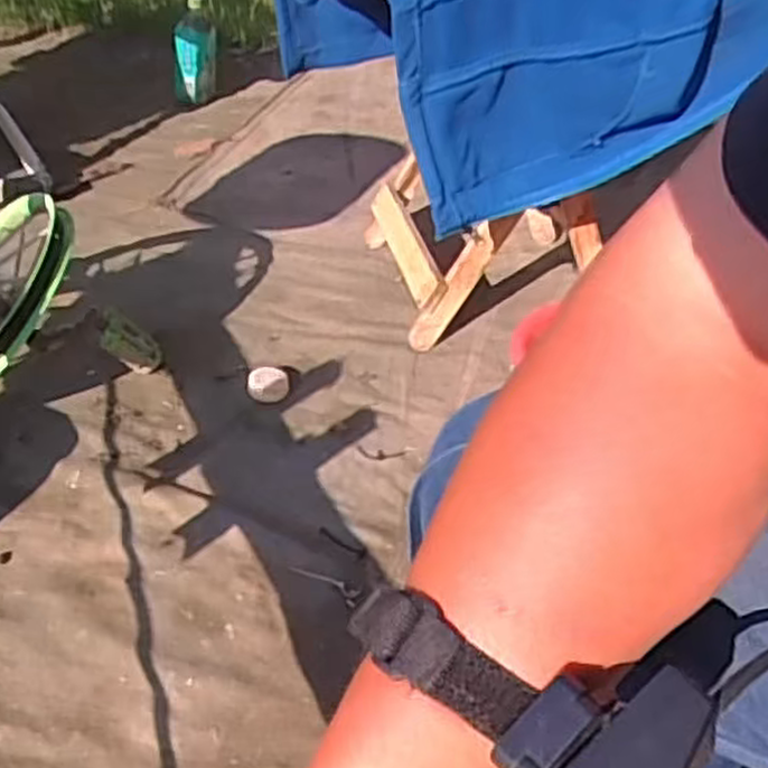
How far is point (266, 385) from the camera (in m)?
1.078
